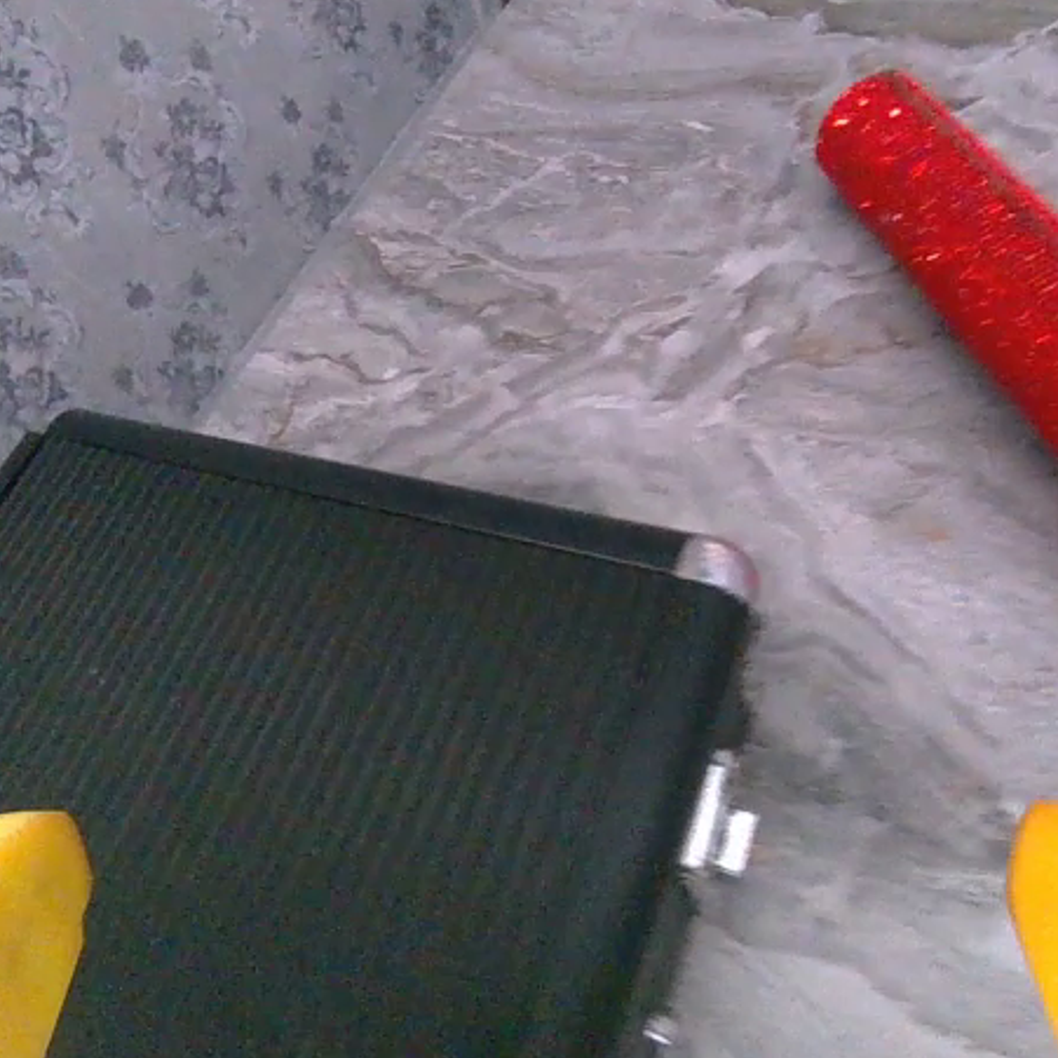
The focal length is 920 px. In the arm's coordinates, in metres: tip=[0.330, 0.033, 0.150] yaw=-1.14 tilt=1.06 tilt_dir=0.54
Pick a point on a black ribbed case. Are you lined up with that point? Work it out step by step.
Black ribbed case: at (374, 735)
Spot straight below the gripper: (630, 975)
Offset right in the image: about -0.048 m
Offset up in the image: about 0.044 m
Image right, in the arm's axes = (cos(yaw), sin(yaw)) = (cos(-1.14), sin(-1.14)) = (0.418, -0.909)
Image up, in the arm's axes = (-sin(yaw), cos(yaw)) = (0.909, 0.418)
Move = offset right * image right + offset up * image up = -0.048 * (0.418, -0.909) + 0.044 * (0.909, 0.418) = (0.020, 0.062) m
New position = tip + move = (0.330, 0.033) + (0.020, 0.062) = (0.350, 0.095) m
Length of the move = sqrt(0.020^2 + 0.062^2) = 0.065 m
Lined up (within 0.02 m)? 0.065 >= 0.02, so no
